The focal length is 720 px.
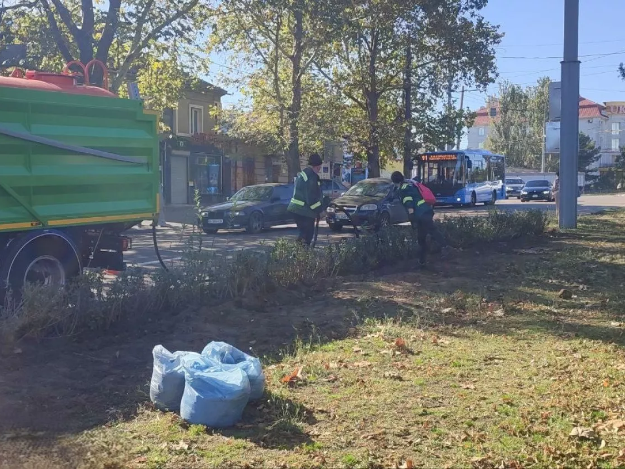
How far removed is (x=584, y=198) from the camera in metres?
51.9

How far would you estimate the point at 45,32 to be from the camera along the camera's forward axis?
19.6 m

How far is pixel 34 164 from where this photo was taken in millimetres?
8044

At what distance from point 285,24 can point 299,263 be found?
60.3ft

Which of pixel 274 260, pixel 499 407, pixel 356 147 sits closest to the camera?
pixel 499 407

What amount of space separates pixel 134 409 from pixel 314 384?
135 cm

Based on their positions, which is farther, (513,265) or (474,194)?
(474,194)

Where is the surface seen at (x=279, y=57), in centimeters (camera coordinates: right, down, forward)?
(-126, -682, 2781)

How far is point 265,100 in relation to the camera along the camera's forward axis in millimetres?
29044

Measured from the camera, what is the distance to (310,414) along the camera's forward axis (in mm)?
4801

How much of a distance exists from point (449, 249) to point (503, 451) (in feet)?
31.6

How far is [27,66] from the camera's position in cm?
1867

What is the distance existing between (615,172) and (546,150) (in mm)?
7182

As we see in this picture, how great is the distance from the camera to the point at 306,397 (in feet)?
17.0

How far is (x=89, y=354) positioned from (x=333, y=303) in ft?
10.7

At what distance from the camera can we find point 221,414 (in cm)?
455

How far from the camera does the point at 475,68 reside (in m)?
27.9

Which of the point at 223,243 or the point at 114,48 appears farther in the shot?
the point at 114,48

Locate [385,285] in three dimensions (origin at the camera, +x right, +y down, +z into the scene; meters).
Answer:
(1.01, 0.71, 9.98)

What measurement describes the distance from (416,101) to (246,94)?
7.16 metres

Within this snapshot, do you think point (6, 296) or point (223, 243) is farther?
point (223, 243)

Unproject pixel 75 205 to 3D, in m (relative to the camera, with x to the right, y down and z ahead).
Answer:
(-2.81, -0.35, 8.57)

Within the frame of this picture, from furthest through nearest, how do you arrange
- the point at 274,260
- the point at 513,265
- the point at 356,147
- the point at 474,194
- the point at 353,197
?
the point at 474,194 → the point at 356,147 → the point at 353,197 → the point at 513,265 → the point at 274,260
